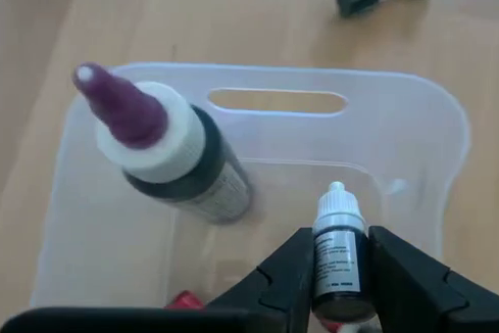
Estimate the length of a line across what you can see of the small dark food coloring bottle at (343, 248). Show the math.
Actual span ≈ 4.5 cm
Opposite edges: (343, 187), (343, 322)
Apparent span = 322 − 187 = 135 px
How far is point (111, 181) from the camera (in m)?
0.186
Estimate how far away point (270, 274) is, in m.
0.071
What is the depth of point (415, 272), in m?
0.071
